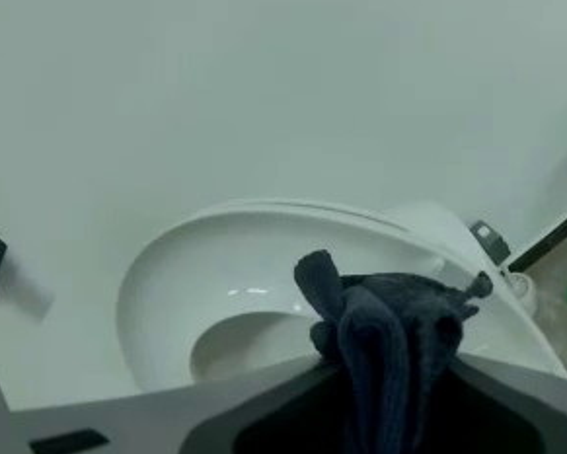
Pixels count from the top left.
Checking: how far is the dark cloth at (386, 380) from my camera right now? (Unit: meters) 0.086 m.
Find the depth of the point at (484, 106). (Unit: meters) 0.414 m.
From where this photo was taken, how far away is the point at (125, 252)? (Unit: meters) 0.568 m.
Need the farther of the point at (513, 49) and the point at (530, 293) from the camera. The point at (530, 293).
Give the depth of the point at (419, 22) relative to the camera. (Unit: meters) 0.348 m.
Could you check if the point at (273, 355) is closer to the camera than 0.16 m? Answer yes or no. No.
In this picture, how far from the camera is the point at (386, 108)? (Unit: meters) 0.426 m.
